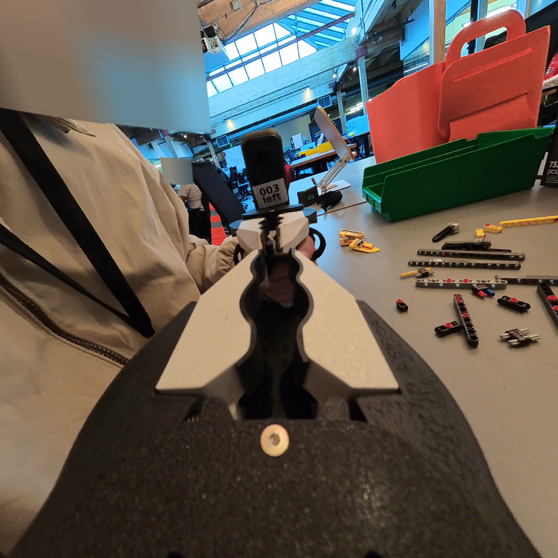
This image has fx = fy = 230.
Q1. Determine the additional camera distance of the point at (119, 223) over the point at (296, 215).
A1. 3.8 centimeters farther.

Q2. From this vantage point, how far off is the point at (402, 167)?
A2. 60.9 centimeters, roughly.

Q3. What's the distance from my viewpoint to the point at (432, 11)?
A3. Close to 360.4 centimeters.

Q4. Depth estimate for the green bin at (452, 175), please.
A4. It's about 45.6 centimeters away.

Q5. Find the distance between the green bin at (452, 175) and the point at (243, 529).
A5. Just about 59.3 centimeters.

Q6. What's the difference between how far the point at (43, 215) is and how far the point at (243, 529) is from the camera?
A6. Around 15.6 centimeters, I think.

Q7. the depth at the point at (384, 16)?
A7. Depth: 499.6 centimeters.

